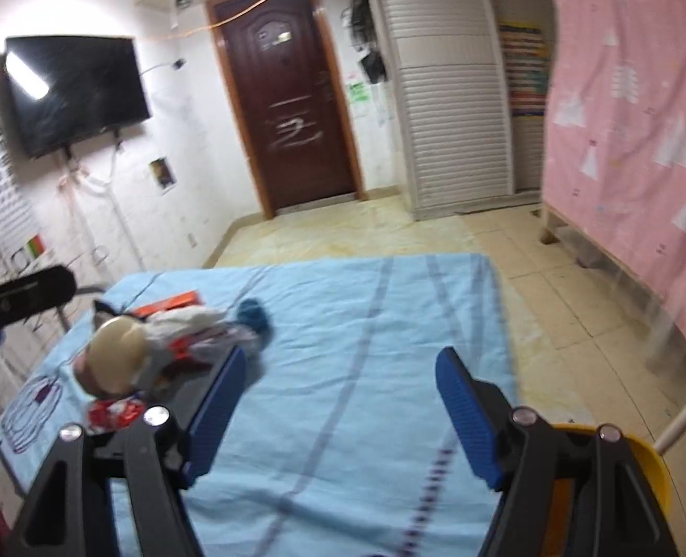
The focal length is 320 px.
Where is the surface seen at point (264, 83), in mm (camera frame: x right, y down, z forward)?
(-625, -1558, 2197)

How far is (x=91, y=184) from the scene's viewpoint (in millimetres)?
1073

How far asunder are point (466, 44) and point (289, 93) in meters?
1.414

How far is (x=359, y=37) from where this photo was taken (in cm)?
163.7

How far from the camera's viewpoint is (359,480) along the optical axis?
6.44 inches

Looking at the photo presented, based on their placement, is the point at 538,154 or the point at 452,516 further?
the point at 538,154

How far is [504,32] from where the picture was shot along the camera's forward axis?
142.7 cm

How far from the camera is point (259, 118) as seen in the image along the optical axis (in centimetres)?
234.1

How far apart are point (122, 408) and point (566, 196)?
170.3 centimetres

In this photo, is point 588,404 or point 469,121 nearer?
point 588,404

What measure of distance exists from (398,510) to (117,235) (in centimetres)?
158.7

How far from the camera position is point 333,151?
252.2cm

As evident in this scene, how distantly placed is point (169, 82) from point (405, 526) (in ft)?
8.339

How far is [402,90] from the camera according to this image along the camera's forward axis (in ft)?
5.461

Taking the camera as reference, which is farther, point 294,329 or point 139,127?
point 139,127

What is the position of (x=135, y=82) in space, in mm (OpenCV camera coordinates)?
(-1144, -1074, 1259)

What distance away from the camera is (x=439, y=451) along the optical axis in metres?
0.169

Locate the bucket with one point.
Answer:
[650,459]
